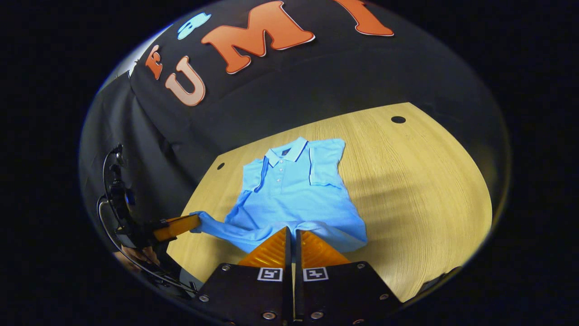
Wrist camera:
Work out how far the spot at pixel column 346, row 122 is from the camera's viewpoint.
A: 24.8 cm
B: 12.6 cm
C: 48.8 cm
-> C
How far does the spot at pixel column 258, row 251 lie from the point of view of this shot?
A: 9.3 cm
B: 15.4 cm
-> A
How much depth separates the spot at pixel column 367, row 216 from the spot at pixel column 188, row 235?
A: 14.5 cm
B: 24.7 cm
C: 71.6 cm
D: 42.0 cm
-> A
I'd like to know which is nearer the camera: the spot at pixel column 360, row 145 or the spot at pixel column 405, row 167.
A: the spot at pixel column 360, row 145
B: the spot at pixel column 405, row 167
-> B
